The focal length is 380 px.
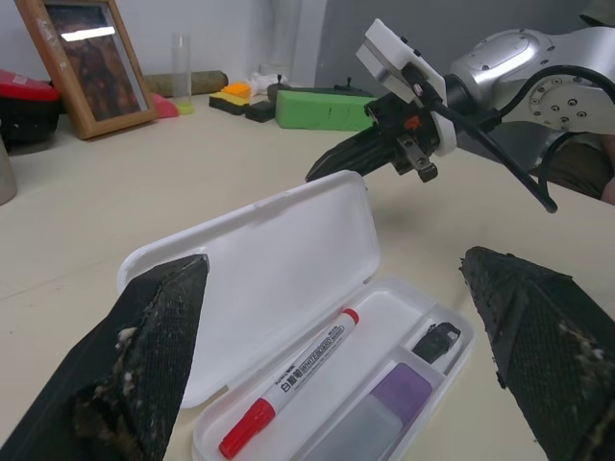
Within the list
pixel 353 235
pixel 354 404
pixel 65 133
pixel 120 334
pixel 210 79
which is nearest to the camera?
pixel 120 334

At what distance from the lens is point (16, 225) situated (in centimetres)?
33.2

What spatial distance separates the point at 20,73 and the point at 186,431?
58.9 centimetres

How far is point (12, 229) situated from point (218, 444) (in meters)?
0.27

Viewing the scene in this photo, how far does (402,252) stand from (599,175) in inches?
30.42

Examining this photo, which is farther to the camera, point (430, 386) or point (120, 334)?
point (430, 386)

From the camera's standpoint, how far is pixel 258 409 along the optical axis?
20.7cm

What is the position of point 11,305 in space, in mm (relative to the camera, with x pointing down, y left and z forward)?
(51, 204, 257)

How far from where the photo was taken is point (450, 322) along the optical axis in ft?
0.96

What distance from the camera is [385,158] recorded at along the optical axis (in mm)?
302

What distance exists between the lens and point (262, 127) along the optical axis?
2.072ft

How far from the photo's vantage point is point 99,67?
1.649 ft

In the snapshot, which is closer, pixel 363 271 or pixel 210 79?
pixel 363 271

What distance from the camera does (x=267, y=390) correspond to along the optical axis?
217 millimetres

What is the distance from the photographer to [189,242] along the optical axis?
0.20 m

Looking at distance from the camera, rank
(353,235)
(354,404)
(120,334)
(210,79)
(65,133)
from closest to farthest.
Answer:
(120,334) < (354,404) < (353,235) < (65,133) < (210,79)

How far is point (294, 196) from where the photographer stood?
0.25m

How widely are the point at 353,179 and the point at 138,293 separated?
9.50 inches

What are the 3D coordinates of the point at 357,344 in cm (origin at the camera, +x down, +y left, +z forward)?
(7.9, -3.5, 26.5)

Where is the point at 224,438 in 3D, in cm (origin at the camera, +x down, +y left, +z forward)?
(10.7, 4.3, 19.5)

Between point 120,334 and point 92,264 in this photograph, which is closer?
point 120,334

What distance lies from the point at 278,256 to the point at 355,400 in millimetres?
100

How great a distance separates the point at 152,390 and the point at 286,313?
0.613 ft
